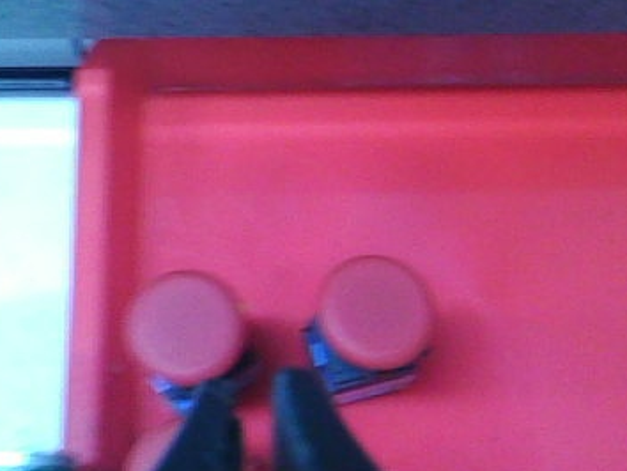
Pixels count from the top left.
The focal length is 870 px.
The range from the camera to point column 32, row 427 is 33.4 cm.
Of point column 323, row 443 and point column 624, row 330, the one in front from the camera's view is point column 323, row 443.
The estimated depth of point column 408, row 330 from the camera is 27.9 cm.
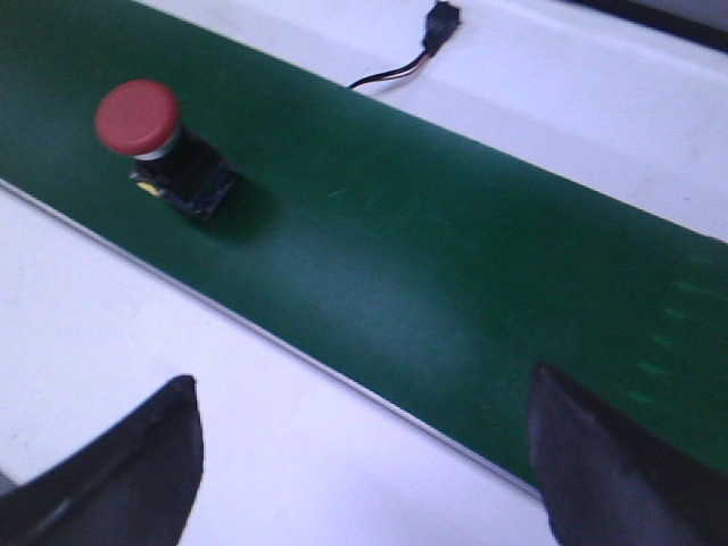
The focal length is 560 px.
The range from the camera to point column 215, row 42 is 35.0 cm.
Of point column 644, row 157 and point column 321, row 163, the one in front from the camera's view is point column 321, row 163.
The estimated depth of point column 109, row 89 from the camera is 35.0 cm.
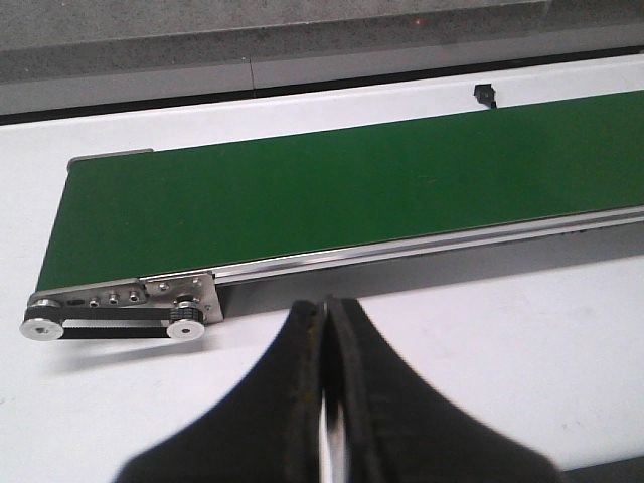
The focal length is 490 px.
The range from the camera to point column 414, row 71 is 66.0 cm.
Of point column 413, row 422 and point column 560, row 226, the one in front from the camera's view is point column 413, row 422.
The estimated depth of point column 380, row 441 from the camera is 6.5 cm.
